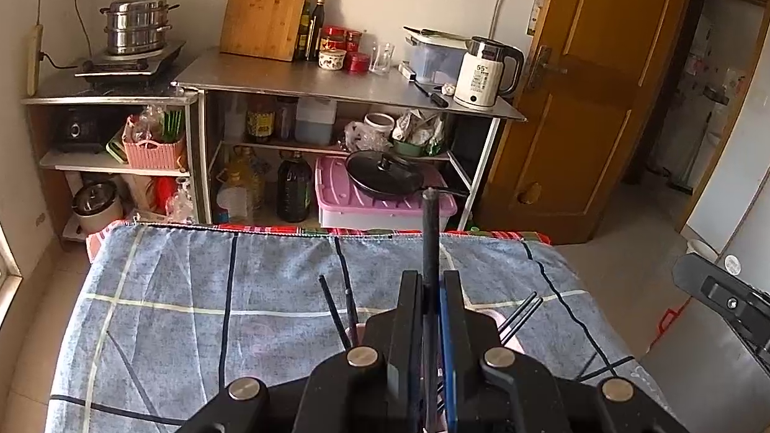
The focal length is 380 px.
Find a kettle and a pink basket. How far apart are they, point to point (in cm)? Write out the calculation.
Kettle: pixel (480, 74), depth ≈ 124.0 cm
Pink basket: pixel (146, 153), depth ≈ 97.8 cm
Gap in the image plane ≈ 112.1 cm
Depth gap = 124.0 − 97.8 = 26.2 cm
Straight-line distance = √(gap in the image plane² + depth gap²) = √(112.1² + 26.2²) = 115.1 cm
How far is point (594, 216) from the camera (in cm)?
198.3
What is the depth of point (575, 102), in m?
1.530
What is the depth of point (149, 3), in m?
0.890
